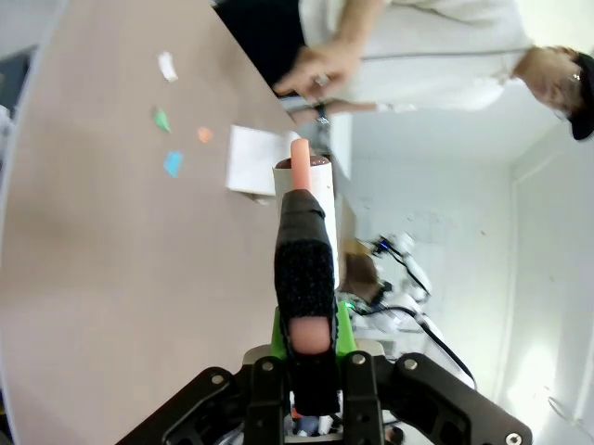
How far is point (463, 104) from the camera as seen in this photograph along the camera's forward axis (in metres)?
0.812

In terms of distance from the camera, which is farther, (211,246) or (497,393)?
(497,393)

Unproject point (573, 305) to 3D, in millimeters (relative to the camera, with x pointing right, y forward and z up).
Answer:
(2314, 2182, -564)

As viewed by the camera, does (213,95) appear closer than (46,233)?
No

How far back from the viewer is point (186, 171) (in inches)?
15.74

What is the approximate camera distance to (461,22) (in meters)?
0.605

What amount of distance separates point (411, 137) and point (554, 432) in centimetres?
353.0

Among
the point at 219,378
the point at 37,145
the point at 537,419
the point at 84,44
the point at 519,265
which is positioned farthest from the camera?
the point at 519,265

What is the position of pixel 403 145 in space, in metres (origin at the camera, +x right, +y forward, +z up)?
(1.255, 3.981, 1.194)

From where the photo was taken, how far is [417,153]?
4117mm

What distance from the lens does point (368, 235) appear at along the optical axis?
4276 mm

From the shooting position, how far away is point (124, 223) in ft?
0.995

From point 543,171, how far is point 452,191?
128.9 cm

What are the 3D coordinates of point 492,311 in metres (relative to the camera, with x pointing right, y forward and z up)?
(2.391, 3.725, -0.914)

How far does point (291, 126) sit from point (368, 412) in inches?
31.53

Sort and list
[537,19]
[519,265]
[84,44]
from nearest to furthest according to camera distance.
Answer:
[84,44] < [537,19] < [519,265]

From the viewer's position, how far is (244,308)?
60.2 cm

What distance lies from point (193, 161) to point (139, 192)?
11.1 cm

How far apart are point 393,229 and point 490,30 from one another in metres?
3.695

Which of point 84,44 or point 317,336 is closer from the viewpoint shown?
point 317,336

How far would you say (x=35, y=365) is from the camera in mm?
195

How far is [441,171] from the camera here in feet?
13.433

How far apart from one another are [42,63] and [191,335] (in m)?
0.375
